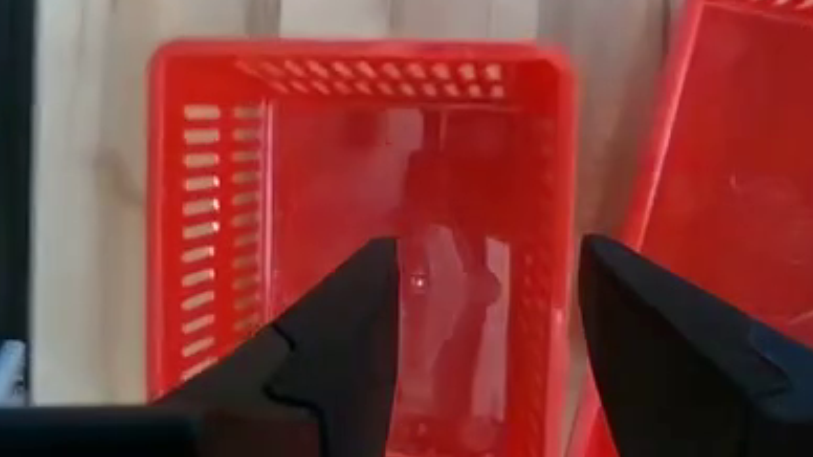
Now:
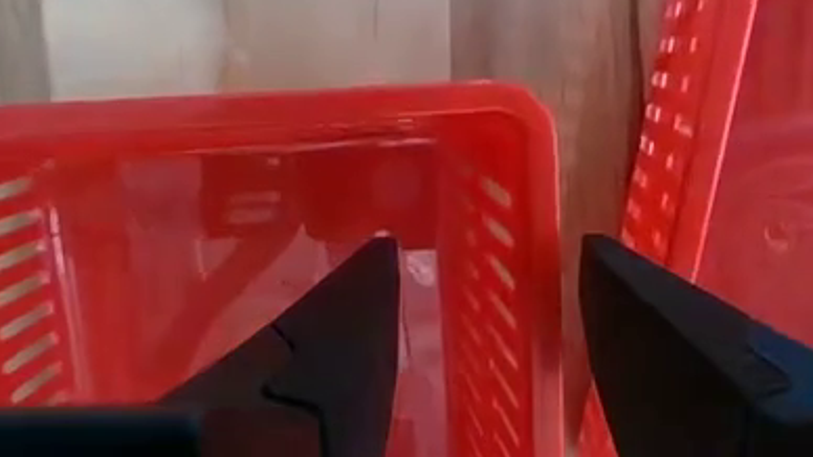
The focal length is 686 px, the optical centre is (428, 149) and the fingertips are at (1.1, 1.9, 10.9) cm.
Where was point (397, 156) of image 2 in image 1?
[482, 116]
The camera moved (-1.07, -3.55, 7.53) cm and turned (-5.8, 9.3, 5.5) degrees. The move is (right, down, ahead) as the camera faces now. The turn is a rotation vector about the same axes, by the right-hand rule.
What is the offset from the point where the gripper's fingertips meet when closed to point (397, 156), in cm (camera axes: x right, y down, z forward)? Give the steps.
Same point in image 1: (482, 116)
Lens distortion: small
Without the rotation = (482, 116) rotated by (5.8, -9.3, -5.5) degrees = (364, 46)
Disparity in y = 46 - 156 = -110 px
Pixels from centre = 46 - 149 = -103 px
Depth = (focal length × move down - pixels from centre × move ahead) / disparity = (686 × (-3.55) - (-103) × 7.53) / (-110) = (-2435.3 - (-775.59)) / (-110) = -1659.71 / (-110) = 15.1 cm
Right of the camera = (x - centre x) × depth / focal length = (397 - 428) × 15.1 / 686 = -0.7 cm
Down from the camera = (y - centre y) × depth / focal length = (156 - 149) × 15.1 / 686 = 0.2 cm
From the fingertips = (right, down, depth) - fingertips = (-0.7, 0.2, 15.1) - (1.1, 1.9, 10.9) = (-1.8, -1.7, 4.2) cm
Between the fingers? no
